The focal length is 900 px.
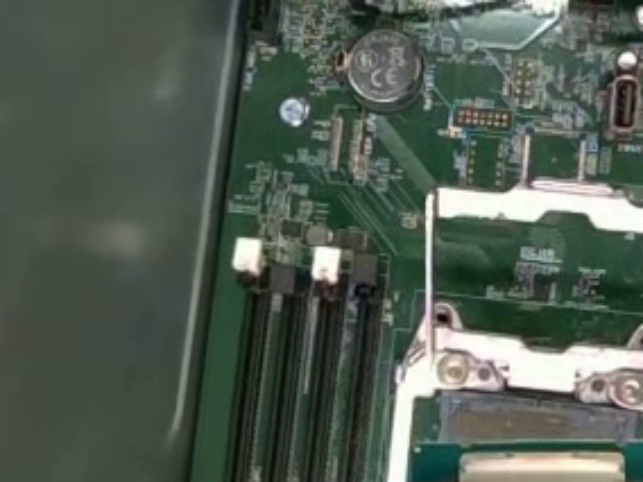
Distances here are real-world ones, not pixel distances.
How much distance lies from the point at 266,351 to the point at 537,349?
2.86 inches

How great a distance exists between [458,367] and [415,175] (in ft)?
0.173

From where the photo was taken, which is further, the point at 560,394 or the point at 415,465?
the point at 560,394

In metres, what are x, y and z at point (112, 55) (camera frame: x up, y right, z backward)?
(0.037, -0.041, -0.186)

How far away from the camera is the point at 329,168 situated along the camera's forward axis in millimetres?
249

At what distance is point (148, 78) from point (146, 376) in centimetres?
7.2

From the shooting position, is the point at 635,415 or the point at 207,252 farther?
the point at 207,252

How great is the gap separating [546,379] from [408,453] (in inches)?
1.64

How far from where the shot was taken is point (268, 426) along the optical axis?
0.813 ft

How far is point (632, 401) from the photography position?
0.228 metres

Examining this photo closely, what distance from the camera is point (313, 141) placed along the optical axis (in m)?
0.251

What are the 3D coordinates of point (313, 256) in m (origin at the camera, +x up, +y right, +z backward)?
(-0.004, -0.001, -0.250)

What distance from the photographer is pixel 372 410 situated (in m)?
0.245

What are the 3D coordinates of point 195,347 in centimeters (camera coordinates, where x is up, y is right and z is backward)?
(-2.8, -3.2, -25.2)

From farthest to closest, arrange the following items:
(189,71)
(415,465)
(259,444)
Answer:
(259,444)
(189,71)
(415,465)

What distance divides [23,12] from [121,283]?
71 mm

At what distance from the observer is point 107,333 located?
0.667 ft

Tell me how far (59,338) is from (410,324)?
0.312 feet

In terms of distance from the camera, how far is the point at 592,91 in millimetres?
235

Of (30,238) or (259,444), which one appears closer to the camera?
(30,238)

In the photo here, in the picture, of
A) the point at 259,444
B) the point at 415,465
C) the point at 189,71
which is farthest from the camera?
the point at 259,444

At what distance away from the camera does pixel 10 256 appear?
161mm

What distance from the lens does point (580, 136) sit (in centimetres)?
23.5
